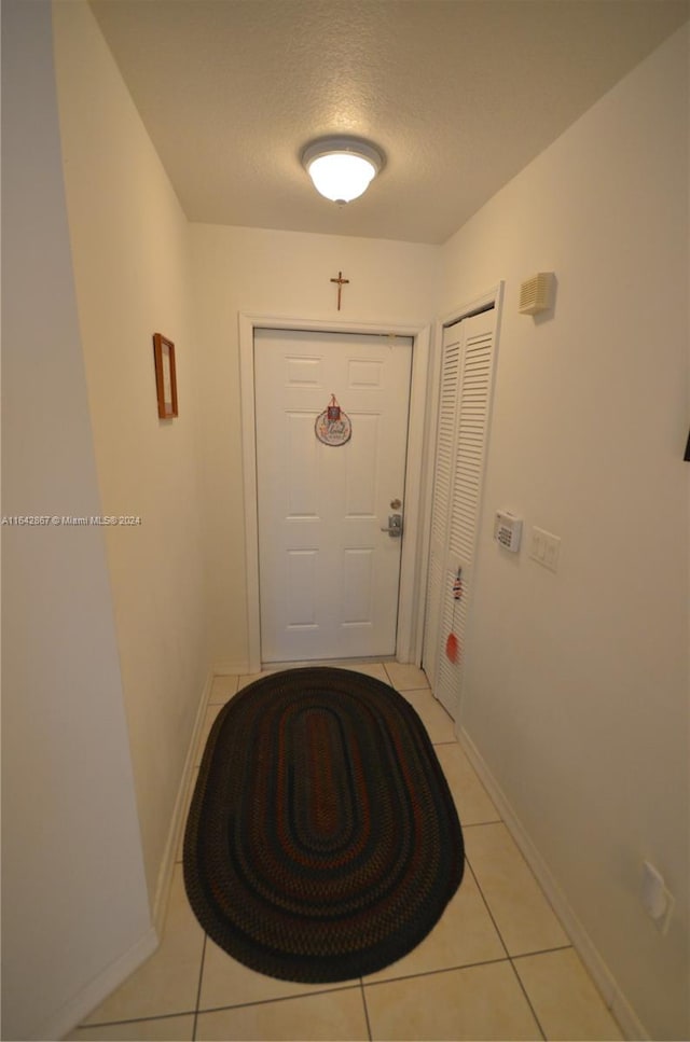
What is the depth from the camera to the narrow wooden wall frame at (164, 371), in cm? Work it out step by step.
Edges: (163, 335), (168, 420)
True span across the line of sight: about 30.1 cm
Span in the image = sqrt((168 - 163)^2 + (420 - 335)^2) = 85 px
Focal length: about 420 px
Distance from the camera = focal length * true span / span in the image = 420 * 30.1 / 85 = 148.7 cm
